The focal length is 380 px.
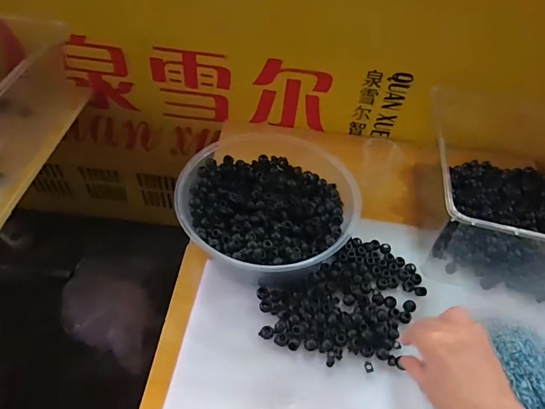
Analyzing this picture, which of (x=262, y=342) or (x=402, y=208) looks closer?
(x=262, y=342)

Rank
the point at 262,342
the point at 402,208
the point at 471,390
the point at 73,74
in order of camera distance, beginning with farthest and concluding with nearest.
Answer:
1. the point at 73,74
2. the point at 402,208
3. the point at 262,342
4. the point at 471,390

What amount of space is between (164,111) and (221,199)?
0.329 m

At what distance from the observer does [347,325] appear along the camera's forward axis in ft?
1.622

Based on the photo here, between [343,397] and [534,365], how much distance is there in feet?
0.739

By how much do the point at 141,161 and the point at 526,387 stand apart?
1012 millimetres

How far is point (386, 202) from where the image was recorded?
2.312 feet

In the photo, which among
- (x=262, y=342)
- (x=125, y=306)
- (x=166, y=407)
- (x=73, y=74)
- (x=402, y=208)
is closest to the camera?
(x=166, y=407)

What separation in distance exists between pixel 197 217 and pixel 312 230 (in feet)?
0.559

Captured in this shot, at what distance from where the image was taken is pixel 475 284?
0.552 meters

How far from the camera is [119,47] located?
2.298 ft

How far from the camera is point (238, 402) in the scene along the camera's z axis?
1.440ft

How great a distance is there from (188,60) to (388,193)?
44.6cm

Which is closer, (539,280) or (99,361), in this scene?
(539,280)

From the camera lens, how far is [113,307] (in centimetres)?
86.8

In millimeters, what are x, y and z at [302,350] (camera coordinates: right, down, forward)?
(38, 183, 477)

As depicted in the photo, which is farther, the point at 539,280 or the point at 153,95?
the point at 153,95

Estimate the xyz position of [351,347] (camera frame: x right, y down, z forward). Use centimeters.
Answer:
(10.0, 18.1, 48.1)

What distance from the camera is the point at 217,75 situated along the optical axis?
719 mm

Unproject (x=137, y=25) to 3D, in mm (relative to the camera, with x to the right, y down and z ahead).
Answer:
(-239, -316, 669)

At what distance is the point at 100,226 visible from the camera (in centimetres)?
118.8

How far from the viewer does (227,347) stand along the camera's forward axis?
1.551ft

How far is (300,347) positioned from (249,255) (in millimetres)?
133
